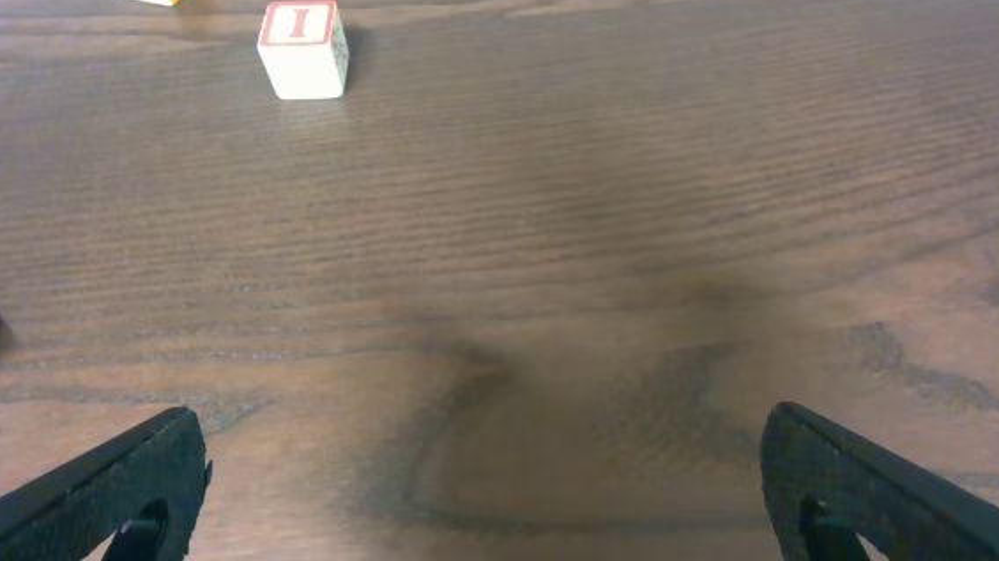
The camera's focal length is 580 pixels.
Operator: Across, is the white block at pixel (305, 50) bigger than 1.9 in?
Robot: No
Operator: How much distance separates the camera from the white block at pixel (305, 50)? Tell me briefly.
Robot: The camera is separated from the white block at pixel (305, 50) by 24 cm.
